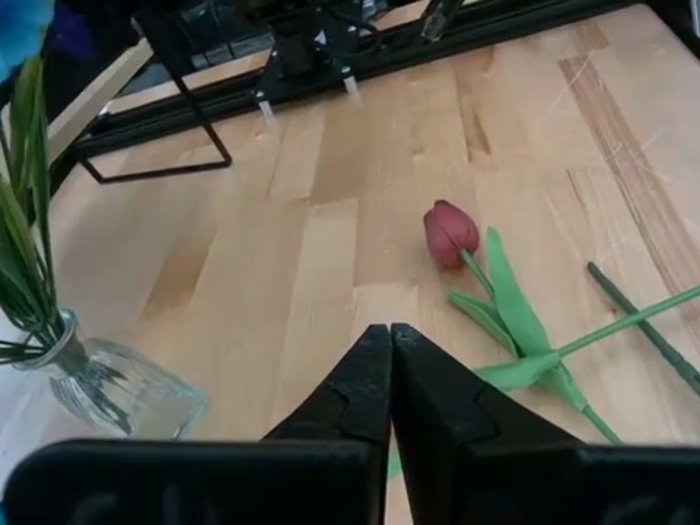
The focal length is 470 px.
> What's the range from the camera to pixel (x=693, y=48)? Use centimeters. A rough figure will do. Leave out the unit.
41
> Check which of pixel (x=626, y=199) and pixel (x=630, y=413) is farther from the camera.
pixel (x=626, y=199)
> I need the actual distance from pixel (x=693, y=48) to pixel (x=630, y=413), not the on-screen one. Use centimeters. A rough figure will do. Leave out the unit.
34
